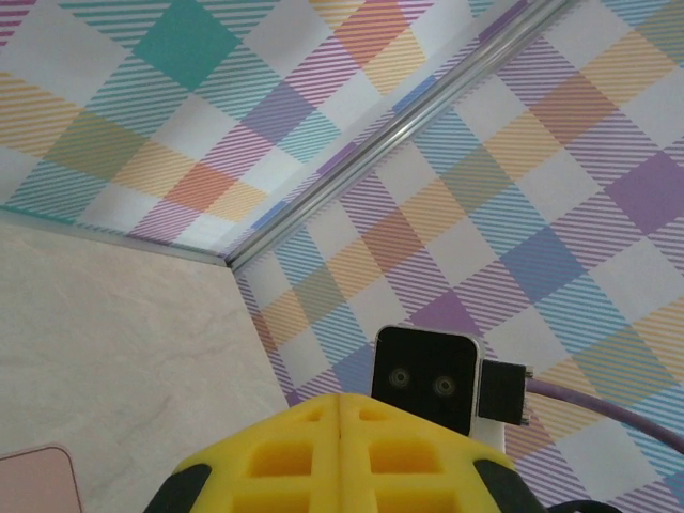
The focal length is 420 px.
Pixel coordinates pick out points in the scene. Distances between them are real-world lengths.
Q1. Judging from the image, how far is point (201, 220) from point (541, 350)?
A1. 59.2cm

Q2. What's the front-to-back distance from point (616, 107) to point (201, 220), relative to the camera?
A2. 12.4cm

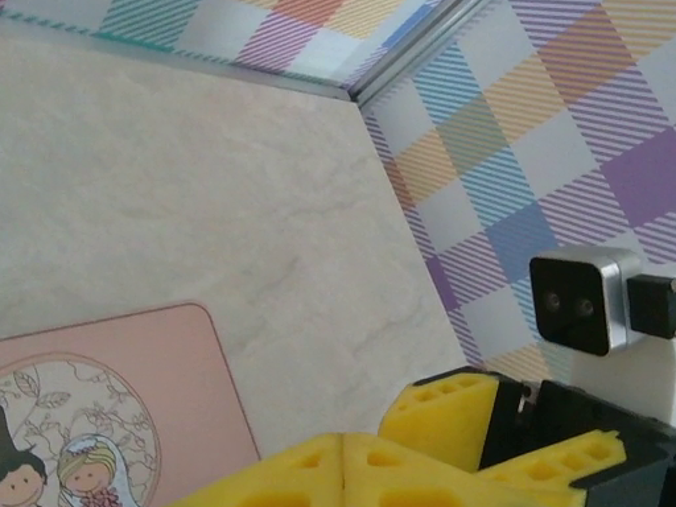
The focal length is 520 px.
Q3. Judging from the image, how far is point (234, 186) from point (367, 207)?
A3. 21.2cm

